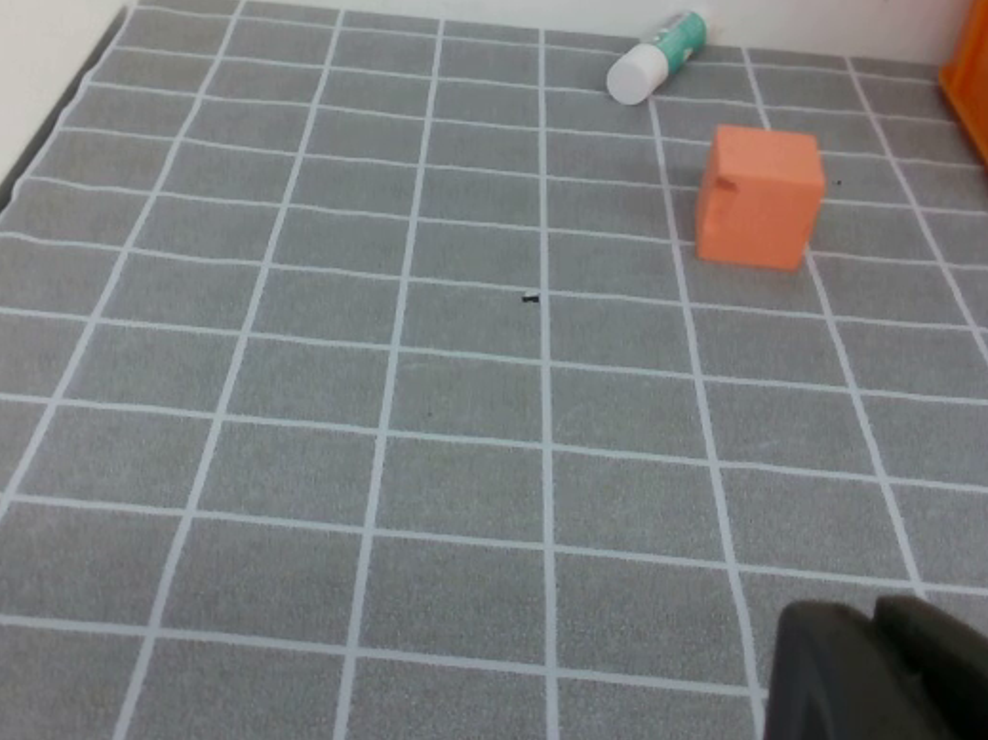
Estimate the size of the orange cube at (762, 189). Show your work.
True size: about 4.9 cm
Opposite edges: (753, 266), (769, 131)
Apparent size = sqrt((769 - 753)^2 + (266 - 131)^2) = 136 px
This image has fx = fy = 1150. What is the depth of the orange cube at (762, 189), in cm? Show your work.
Depth = focal length * true size / apparent size = 1150 * 4.9 / 136 = 41.4 cm
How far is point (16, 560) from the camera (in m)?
0.309
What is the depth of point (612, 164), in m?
0.487
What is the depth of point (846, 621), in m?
0.105
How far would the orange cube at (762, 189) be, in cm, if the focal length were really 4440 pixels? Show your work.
Depth = focal length * true size / apparent size = 4440 * 4.9 / 136 = 160.0 cm
